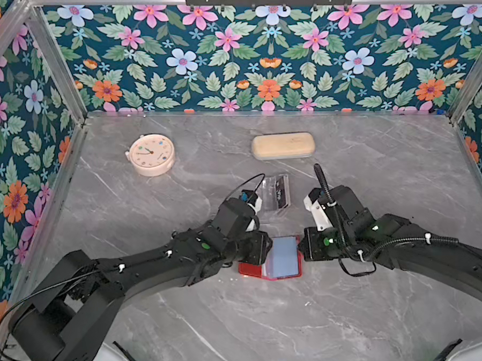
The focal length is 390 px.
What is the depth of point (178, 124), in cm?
121.0
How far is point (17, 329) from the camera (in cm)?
45.9
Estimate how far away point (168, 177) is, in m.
1.09
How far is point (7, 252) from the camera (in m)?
0.93
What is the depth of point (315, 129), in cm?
120.8
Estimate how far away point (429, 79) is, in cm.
116.7
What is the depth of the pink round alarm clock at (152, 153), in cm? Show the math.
True size ≈ 13.3 cm
Edges: (135, 170), (169, 136)
Size in the image = √((169 − 135)² + (170 − 136)²) = 48 px
Distance from the camera = focal length × true size / size in the image = 390 × 13.3 / 48 = 108.1 cm
